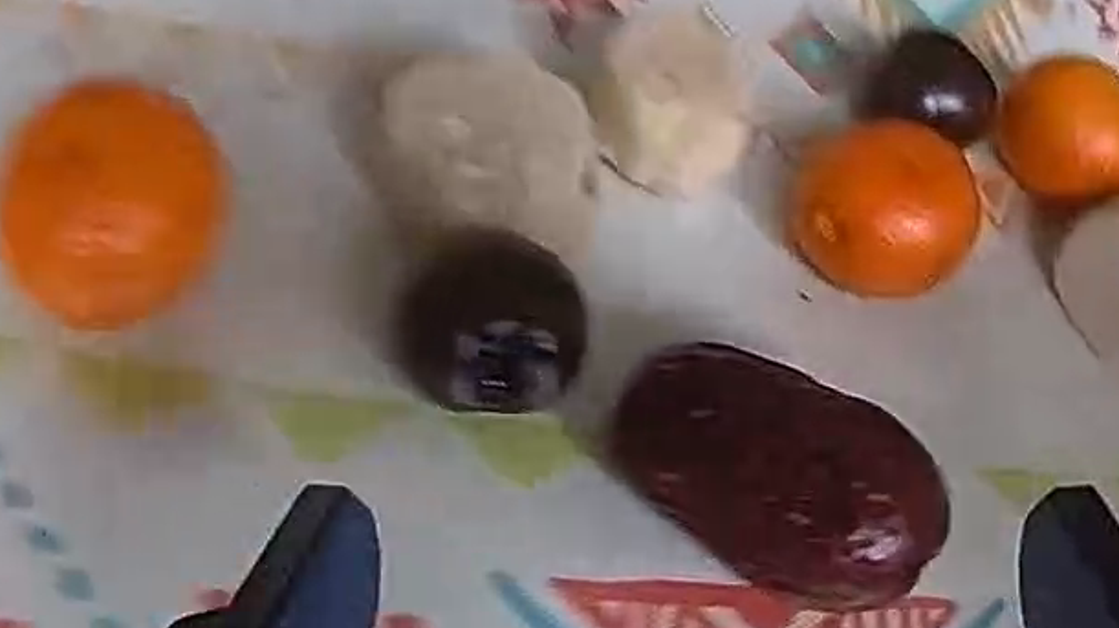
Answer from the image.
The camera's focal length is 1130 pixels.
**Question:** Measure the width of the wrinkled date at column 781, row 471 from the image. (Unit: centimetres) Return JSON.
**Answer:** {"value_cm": 3.0}

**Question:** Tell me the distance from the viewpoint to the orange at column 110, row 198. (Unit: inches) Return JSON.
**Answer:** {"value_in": 5.4}

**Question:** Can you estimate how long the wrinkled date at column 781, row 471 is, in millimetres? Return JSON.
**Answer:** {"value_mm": 51}

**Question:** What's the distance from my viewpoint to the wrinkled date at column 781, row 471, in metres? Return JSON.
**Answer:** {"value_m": 0.152}

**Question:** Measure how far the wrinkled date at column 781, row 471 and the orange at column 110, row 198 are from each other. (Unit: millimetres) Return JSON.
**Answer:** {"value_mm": 99}

